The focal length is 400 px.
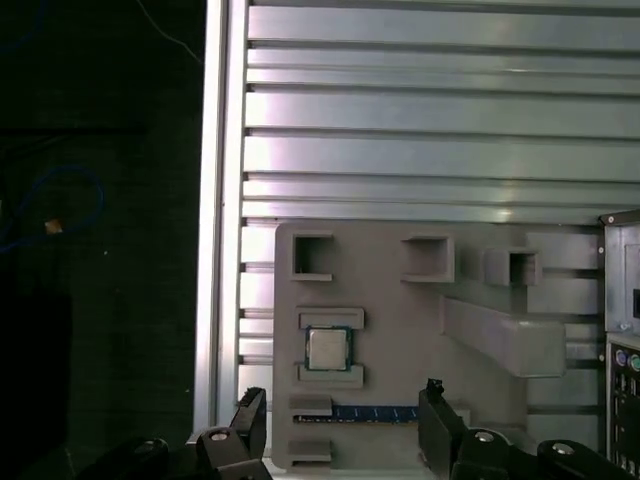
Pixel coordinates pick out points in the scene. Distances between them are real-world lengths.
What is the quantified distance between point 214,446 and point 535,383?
33.8cm

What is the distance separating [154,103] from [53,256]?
56.2cm

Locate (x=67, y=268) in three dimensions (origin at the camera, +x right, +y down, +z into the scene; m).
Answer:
(-0.766, 0.070, 1.197)

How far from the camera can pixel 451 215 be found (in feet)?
1.144

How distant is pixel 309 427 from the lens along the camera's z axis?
334 millimetres

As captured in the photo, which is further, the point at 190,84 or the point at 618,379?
the point at 190,84

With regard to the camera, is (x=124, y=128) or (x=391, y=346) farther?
(x=124, y=128)

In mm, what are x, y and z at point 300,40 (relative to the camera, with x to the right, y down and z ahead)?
(-16, -184, 354)

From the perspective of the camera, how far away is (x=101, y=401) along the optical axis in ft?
3.877

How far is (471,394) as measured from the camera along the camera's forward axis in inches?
13.27

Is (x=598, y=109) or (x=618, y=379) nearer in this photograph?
(x=618, y=379)

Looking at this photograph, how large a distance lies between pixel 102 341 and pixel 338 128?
3.748 feet

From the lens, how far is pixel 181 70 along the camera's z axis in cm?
121.5

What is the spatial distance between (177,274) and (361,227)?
0.978 m

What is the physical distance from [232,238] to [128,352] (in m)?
1.030

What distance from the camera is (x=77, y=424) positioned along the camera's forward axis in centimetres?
117.9

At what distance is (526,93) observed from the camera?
1.157 feet

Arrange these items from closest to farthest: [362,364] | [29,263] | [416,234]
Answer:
[416,234], [362,364], [29,263]

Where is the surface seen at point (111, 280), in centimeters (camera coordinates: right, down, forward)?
(-62.9, 10.6, 119.6)

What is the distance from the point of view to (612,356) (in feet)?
1.081

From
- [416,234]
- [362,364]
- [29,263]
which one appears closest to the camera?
[416,234]

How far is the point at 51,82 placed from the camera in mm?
1222

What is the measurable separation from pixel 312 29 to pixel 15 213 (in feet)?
4.123
